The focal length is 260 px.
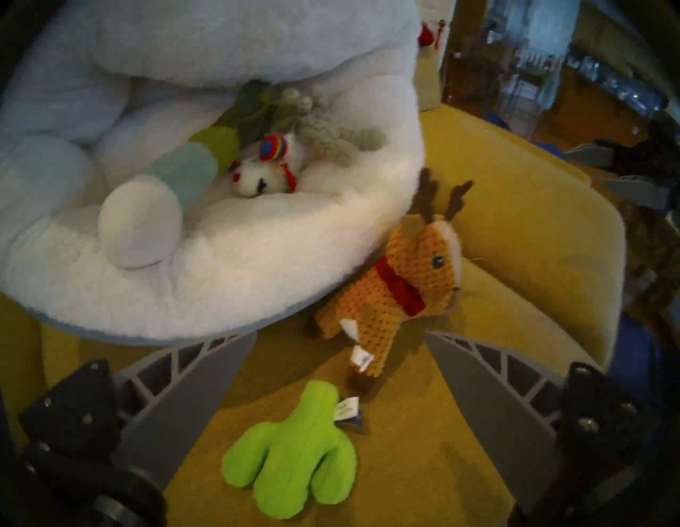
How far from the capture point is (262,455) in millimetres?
176

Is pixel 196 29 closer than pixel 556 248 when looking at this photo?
Yes

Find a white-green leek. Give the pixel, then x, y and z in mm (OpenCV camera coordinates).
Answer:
[161,191], at (-119, -49, 160)

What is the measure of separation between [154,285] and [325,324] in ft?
0.463

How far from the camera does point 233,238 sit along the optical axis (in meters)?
0.185

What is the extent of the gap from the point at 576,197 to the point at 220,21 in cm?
71.5

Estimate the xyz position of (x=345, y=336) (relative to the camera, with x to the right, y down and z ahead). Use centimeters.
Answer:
(0.6, 7.4, 26.4)

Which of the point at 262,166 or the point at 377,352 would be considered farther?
the point at 262,166

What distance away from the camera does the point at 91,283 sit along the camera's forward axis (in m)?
0.141

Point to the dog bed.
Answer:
[256,286]

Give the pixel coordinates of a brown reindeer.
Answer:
[398,291]

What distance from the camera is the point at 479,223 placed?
41.8 centimetres

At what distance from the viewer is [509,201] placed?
449 mm

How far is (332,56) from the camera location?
0.258 m

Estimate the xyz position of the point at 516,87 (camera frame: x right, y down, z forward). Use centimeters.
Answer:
(235.9, -236.1, 288.8)

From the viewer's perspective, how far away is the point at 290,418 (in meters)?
0.193

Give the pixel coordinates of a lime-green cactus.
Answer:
(294,452)

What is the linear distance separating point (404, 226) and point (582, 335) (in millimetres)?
375

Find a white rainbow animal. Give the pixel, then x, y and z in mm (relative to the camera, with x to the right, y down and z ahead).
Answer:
(265,173), at (-76, -94, 260)

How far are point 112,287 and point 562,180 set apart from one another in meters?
0.816

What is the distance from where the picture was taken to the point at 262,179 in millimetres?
260

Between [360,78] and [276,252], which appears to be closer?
[276,252]
